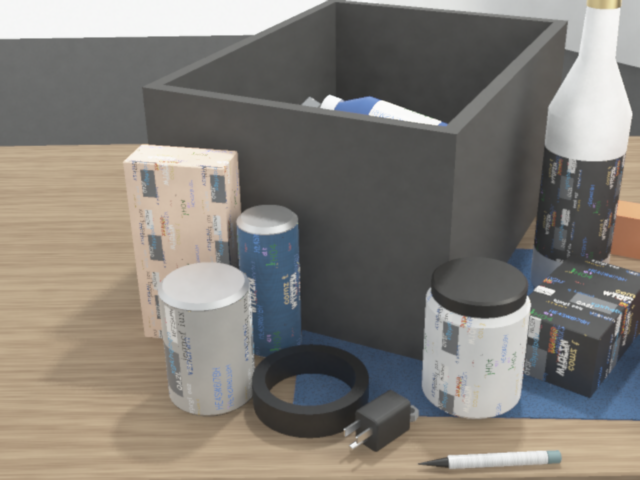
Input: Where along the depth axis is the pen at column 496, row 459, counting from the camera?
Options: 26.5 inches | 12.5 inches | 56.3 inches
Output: 26.5 inches
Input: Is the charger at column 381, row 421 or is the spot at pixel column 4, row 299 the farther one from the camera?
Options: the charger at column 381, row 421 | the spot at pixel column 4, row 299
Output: the spot at pixel column 4, row 299
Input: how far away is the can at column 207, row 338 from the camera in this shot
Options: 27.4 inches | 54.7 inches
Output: 27.4 inches
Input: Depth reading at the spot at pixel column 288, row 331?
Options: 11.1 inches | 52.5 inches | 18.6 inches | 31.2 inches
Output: 31.2 inches
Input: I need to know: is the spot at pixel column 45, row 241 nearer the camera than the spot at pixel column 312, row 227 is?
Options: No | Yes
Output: No
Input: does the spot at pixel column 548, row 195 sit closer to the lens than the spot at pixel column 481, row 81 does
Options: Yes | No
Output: Yes
